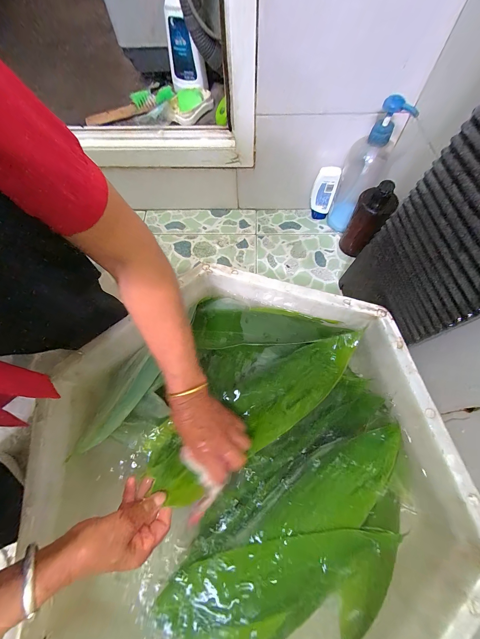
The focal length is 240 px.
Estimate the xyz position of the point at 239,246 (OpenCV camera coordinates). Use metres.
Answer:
(-0.001, -0.185, 0.618)

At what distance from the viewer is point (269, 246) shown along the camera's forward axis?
614 mm

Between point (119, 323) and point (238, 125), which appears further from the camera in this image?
point (238, 125)

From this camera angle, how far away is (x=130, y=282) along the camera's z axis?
278mm

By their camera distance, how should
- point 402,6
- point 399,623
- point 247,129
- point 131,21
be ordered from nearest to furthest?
point 402,6, point 399,623, point 247,129, point 131,21

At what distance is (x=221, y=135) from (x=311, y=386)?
1.845 feet

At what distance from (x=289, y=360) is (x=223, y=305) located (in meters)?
0.158

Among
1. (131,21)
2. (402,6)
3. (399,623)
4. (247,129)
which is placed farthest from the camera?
(131,21)

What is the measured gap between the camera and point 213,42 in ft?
1.568

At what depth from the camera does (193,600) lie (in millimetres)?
293

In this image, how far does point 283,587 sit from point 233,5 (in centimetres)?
78.5

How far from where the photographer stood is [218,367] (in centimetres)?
41.5

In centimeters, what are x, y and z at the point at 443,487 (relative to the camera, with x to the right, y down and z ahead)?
(26.3, 21.7, 31.6)

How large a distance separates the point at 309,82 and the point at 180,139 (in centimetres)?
28.8

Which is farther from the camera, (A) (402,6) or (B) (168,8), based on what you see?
(B) (168,8)

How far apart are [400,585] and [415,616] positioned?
3.1 cm

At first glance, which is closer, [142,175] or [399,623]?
[399,623]

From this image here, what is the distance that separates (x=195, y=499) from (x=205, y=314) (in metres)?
0.284

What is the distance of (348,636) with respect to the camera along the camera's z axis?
0.941ft

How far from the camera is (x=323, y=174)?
532 millimetres

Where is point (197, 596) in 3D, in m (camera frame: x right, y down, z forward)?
(-0.051, 0.333, 0.293)

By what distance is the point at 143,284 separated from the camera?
0.912 ft

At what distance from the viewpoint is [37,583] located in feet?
0.755
